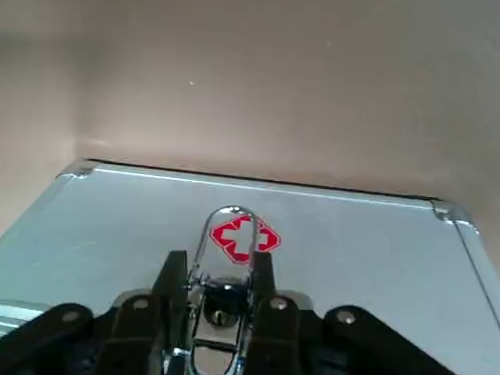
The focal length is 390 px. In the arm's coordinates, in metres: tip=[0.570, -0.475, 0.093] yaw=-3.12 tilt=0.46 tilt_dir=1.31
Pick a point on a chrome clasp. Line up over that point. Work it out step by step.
Chrome clasp: pixel (216, 353)
Going straight down, the gripper lands at: (221, 272)
Gap right in the picture ≈ 0.004 m
Gap up in the picture ≈ -0.006 m
Picture right, in the arm's axes = (cos(yaw), sin(yaw)) = (cos(-3.12), sin(-3.12)) = (-1.000, -0.022)
Picture up, in the arm's axes = (-sin(yaw), cos(yaw)) = (0.022, -1.000)
Move = gap right × picture right + gap up × picture up = 0.004 × (-1.000, -0.022) + (-0.006) × (0.022, -1.000) = (-0.004, 0.006) m
Goal = tip + move = (0.570, -0.475) + (-0.004, 0.006) = (0.566, -0.469) m
Length of the move = √((-0.004)² + 0.006²) = 0.007 m
Already lined up (within 0.02 m)? 0.007 < 0.02, so yes
